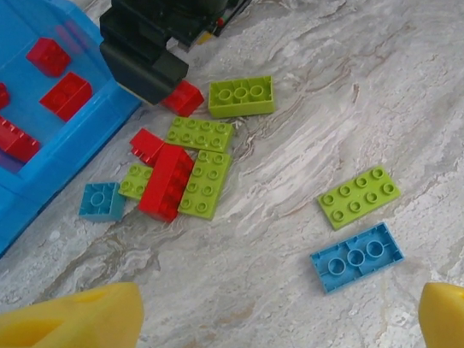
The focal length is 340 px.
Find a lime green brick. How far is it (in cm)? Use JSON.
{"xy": [358, 196], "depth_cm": 28.5}
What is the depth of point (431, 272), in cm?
26.2
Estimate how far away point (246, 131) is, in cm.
33.7
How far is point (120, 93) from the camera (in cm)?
31.7
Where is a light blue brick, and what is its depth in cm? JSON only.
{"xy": [356, 256], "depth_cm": 25.8}
